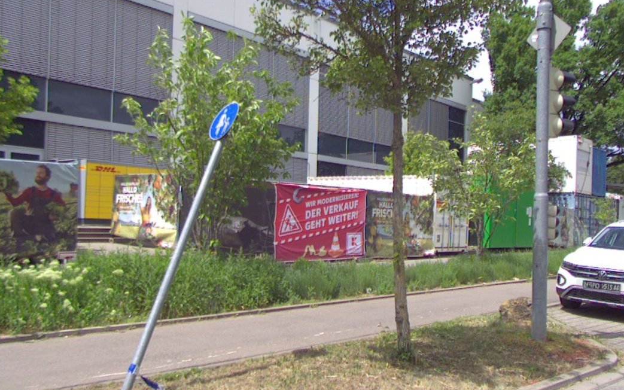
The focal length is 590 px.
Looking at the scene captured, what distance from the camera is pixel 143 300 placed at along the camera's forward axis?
7754mm

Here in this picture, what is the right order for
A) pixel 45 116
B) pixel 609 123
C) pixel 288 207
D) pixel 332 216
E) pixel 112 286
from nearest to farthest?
pixel 112 286
pixel 288 207
pixel 332 216
pixel 45 116
pixel 609 123

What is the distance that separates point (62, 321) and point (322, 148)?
23920mm

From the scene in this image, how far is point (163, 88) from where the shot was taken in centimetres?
937

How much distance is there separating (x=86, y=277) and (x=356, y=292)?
15.4 feet

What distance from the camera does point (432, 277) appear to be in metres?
11.7

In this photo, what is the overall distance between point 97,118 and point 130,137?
12.4 meters

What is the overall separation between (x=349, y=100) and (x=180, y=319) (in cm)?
350

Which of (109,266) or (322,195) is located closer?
(109,266)

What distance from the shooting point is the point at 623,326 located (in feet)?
28.8

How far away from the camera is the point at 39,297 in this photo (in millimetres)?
6824

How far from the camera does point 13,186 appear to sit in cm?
1119

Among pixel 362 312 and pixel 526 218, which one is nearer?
pixel 362 312

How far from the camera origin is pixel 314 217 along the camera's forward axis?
16.4m

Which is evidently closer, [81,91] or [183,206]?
[183,206]

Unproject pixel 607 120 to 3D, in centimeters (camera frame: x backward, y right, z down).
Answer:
(-3781, 1836, -444)

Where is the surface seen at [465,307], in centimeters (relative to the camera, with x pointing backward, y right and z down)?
(-943, 243, 171)

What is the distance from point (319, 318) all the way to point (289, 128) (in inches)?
815

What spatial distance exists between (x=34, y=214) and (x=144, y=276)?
16.0 feet

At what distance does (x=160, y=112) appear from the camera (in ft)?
31.9

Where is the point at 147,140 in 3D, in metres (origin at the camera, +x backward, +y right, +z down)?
(-9.89, -2.76, -0.87)

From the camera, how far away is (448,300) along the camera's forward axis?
10.0 m

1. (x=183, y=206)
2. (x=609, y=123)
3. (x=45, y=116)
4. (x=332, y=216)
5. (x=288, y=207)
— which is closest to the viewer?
(x=183, y=206)
